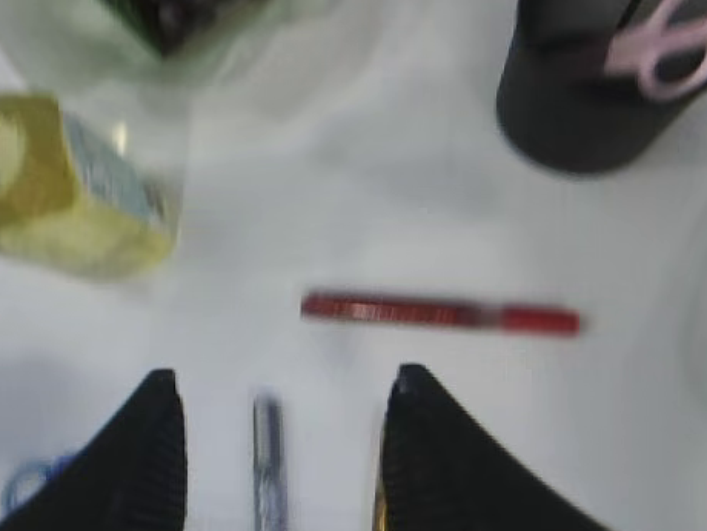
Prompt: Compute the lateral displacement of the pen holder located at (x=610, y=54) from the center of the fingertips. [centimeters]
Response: 14.6 cm right

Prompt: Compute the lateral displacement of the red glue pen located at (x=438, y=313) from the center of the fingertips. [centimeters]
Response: 8.0 cm right

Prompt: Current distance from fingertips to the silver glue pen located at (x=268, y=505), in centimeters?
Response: approximately 25.5 cm

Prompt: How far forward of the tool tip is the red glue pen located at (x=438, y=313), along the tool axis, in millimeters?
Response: approximately 213 mm

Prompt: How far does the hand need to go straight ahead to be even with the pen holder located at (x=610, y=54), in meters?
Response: approximately 0.223 m

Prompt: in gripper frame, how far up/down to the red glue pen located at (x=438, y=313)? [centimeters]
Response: 11.4 cm down

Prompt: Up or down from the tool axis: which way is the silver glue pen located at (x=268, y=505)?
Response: down

